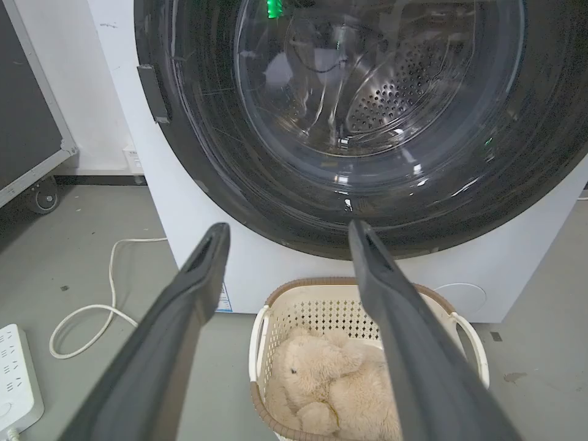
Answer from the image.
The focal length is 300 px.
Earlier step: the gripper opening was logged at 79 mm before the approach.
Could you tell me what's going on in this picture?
A gripper's two dark fingers reach toward a basket holding a plush toy, set on a grey floor in front of a front-loading washing machine.
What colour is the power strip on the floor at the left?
The power strip is white.
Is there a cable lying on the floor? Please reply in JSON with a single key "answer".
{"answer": "yes"}
hey which is further back, the door at pixel (550, 154) or the surface at (286, 394)
The surface at (286, 394).
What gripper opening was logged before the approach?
The gripper opening was logged at 79 mm.
